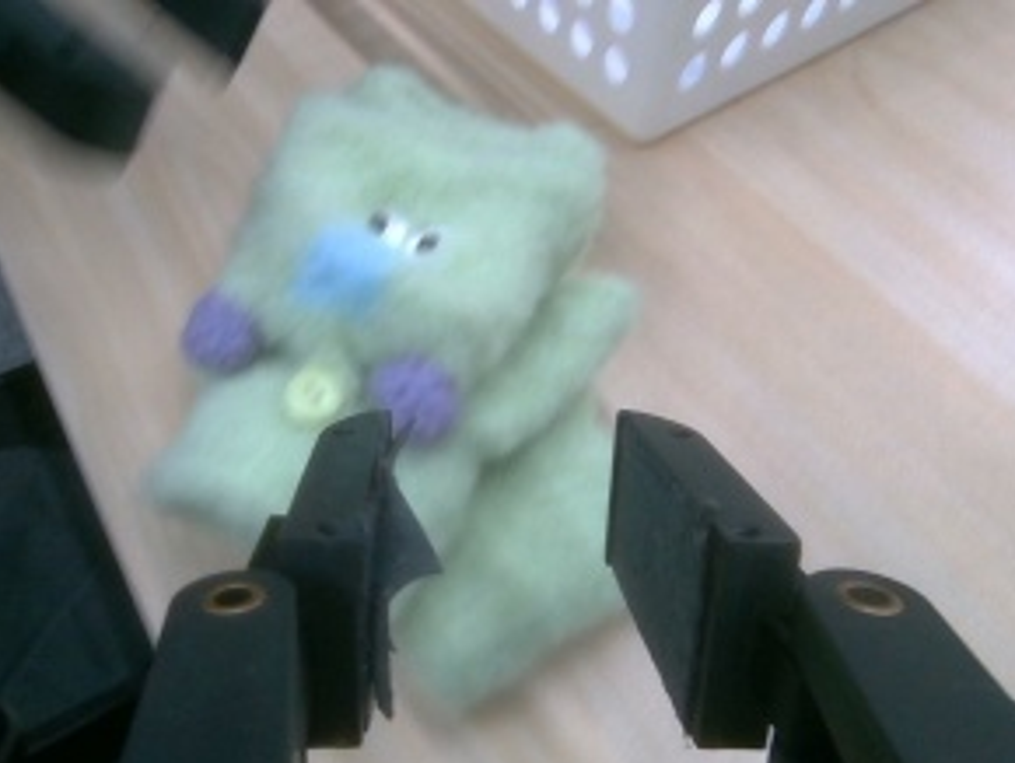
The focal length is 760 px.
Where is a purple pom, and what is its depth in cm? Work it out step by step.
Location: (218, 337)
Edge pixels: (202, 366), (240, 308)
Apparent size = sqrt((240 - 202)^2 + (366 - 308)^2) = 69 px
Physical size ≈ 1.4 cm
Depth = focal length * physical size / apparent size = 760 * 1.4 / 69 = 15.4 cm
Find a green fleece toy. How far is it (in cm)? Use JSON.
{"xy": [400, 302], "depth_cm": 13.7}
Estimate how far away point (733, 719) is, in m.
0.075
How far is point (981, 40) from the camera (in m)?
0.235
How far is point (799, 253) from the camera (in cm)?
19.8
